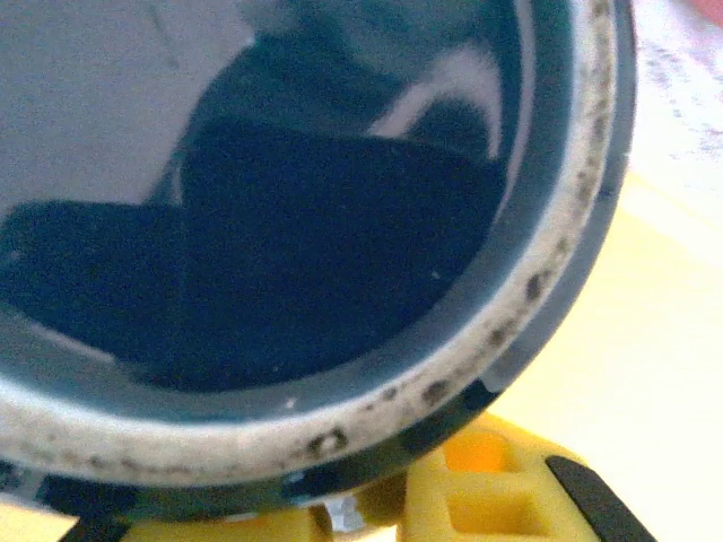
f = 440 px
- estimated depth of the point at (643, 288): 20 centimetres
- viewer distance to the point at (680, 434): 21 centimetres
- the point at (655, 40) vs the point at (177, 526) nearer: the point at (177, 526)
